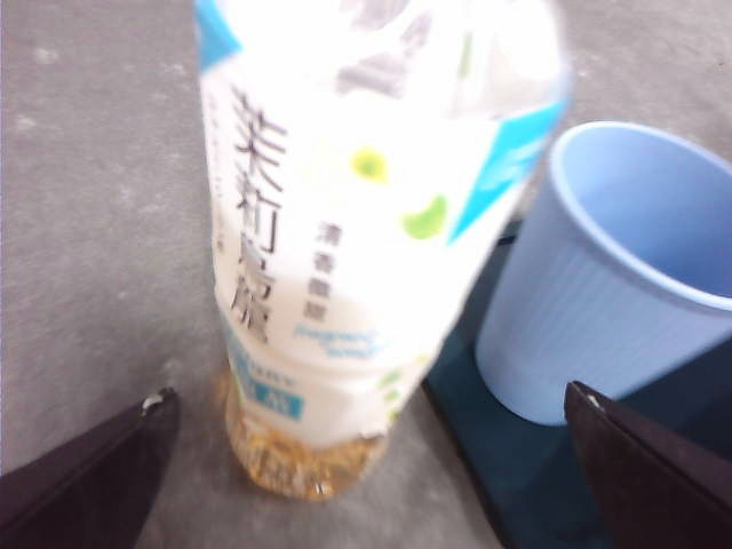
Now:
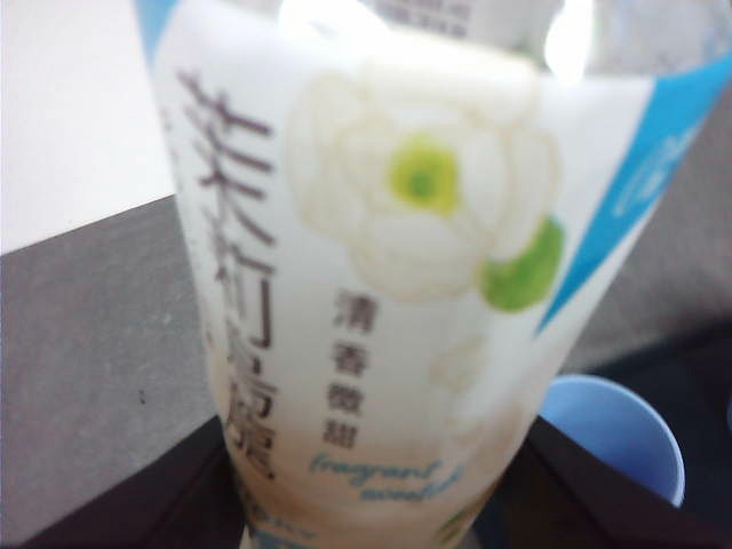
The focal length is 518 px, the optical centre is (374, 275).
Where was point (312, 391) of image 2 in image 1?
moved
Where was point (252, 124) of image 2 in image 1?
moved
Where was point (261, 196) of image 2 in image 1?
moved
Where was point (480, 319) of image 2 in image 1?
moved
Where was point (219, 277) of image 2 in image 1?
moved
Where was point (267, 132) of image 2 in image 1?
moved
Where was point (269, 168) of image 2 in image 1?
moved
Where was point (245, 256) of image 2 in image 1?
moved
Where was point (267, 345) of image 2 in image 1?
moved
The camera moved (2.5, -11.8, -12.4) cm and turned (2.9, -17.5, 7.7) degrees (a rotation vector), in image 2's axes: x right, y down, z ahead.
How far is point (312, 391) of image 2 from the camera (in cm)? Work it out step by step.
In image 1: it moved, so can't triangulate
Depth ≈ 6.3 cm
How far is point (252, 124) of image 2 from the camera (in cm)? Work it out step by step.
In image 1: it moved, so can't triangulate
Depth ≈ 4.7 cm
